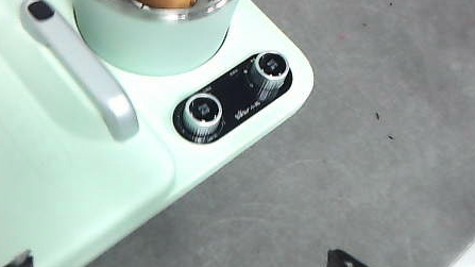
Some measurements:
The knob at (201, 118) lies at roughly 42.1 centimeters from the camera.
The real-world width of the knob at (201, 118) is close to 3.4 centimeters.
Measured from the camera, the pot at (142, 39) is 40.0 centimeters away.
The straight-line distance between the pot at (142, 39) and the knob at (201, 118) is 8.3 centimeters.
